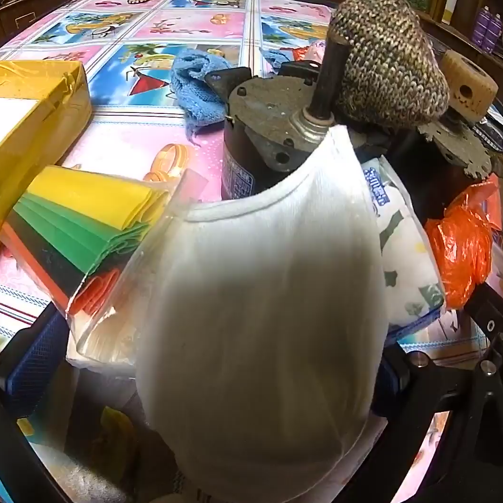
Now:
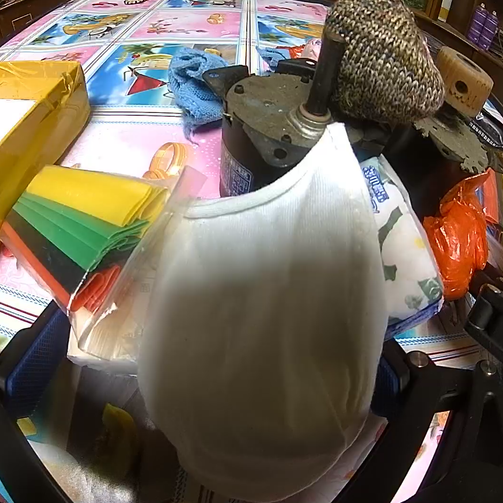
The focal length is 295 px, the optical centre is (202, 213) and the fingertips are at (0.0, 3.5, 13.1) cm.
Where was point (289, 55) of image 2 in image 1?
[292, 56]
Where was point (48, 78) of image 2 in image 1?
[50, 78]
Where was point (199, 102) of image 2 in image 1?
[201, 103]
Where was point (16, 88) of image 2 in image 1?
[18, 88]
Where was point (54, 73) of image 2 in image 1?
[56, 73]
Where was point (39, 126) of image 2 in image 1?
[40, 126]
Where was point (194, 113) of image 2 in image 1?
[196, 114]
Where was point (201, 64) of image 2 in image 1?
[204, 65]
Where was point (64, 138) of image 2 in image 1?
[65, 138]
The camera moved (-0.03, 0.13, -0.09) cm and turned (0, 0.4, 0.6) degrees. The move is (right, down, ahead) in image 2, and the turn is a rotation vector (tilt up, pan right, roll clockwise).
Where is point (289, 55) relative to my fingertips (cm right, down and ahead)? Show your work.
Match in image 1: (292, 56)
Lens distortion: too large to triangulate
Depth: about 19.5 cm
Right of the camera: about 6.7 cm
Down from the camera: about -12.1 cm
Offset = (right, down, depth) - fingertips = (6.7, -12.1, 19.5) - (0.0, 3.5, 13.1) = (6.7, -15.6, 6.4) cm
Is that point where the fingertips would close? no
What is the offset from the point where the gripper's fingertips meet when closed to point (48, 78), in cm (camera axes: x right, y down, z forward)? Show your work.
Match in image 1: (50, 78)
Lens distortion: too large to triangulate
Depth: about 17.1 cm
Right of the camera: about -10.8 cm
Down from the camera: about -9.5 cm
Offset = (right, down, depth) - fingertips = (-10.8, -9.5, 17.1) - (0.0, 3.5, 13.1) = (-10.8, -13.0, 4.0) cm
Is that point where the fingertips would close? no
